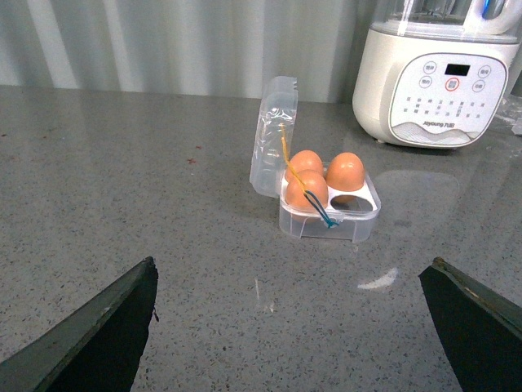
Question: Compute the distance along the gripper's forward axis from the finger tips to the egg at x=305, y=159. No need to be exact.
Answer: 10 inches

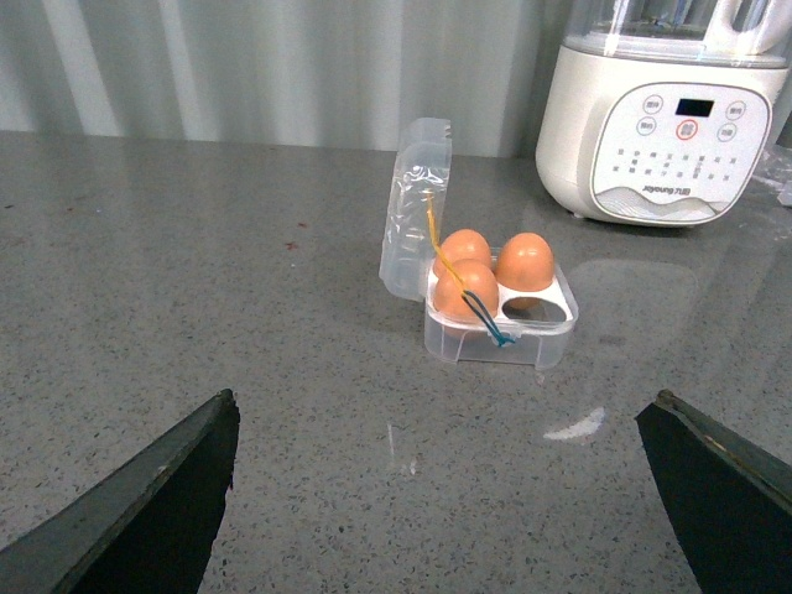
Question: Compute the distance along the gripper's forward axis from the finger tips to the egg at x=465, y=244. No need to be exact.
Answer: 10 inches

